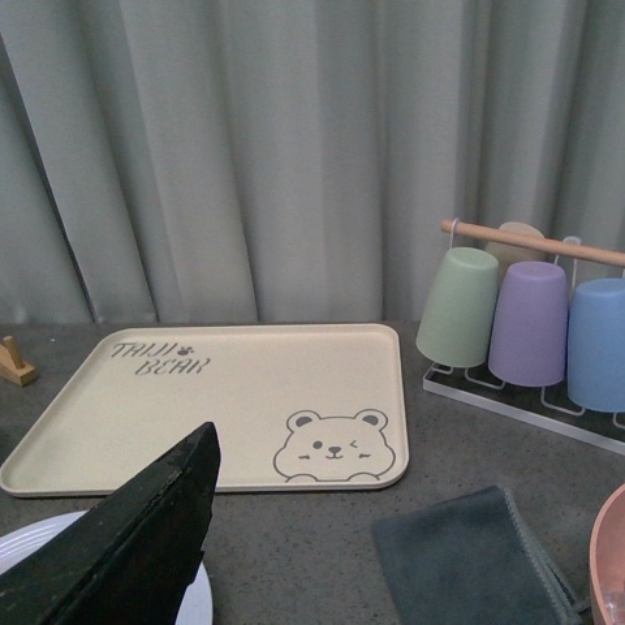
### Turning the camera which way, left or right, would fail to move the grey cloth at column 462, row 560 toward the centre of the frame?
left

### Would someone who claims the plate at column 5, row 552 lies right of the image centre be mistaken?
yes

